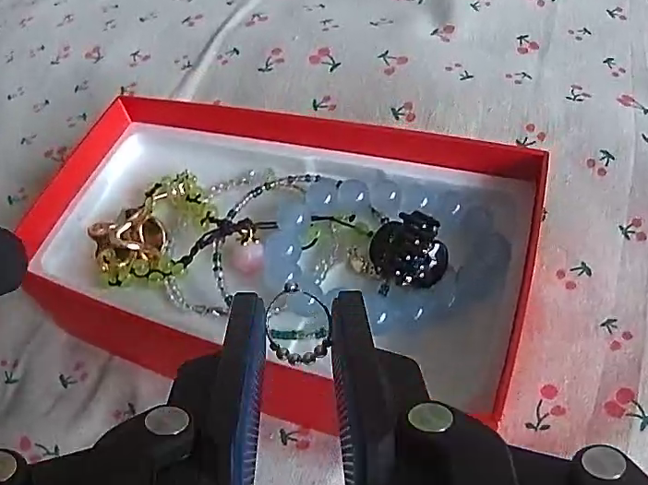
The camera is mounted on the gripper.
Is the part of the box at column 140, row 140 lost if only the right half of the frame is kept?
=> yes
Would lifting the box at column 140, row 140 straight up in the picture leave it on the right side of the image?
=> no
